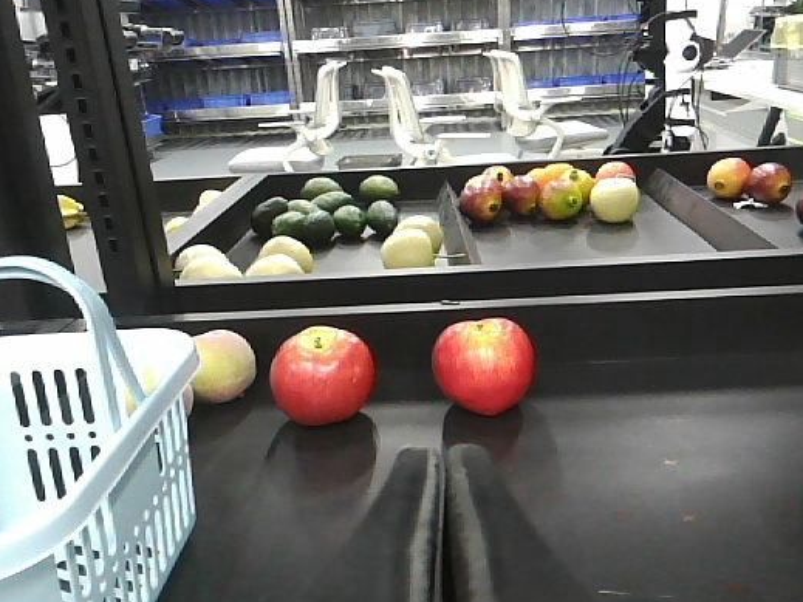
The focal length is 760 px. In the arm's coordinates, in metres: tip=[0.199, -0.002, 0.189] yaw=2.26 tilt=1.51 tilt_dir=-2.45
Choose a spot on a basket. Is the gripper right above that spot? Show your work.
Basket: at (70, 499)
Where the gripper would land: below the image
Offset right in the image ≈ -0.179 m
Offset up in the image ≈ 0.203 m
Image right, in the arm's axes = (cos(yaw), sin(yaw)) = (cos(2.26), sin(2.26)) = (-0.636, 0.772)
Image up, in the arm's axes = (-sin(yaw), cos(yaw)) = (-0.772, -0.636)
Move = offset right × image right + offset up × image up = -0.179 × (-0.636, 0.772) + 0.203 × (-0.772, -0.636) = (-0.043, -0.267) m
Target = tip + move = (0.199, -0.002) + (-0.043, -0.267) = (0.156, -0.269) m
Length of the move = √((-0.043)² + (-0.267)²) = 0.270 m
Lined up (within 0.02 m)? 0.270 ≥ 0.02, so no
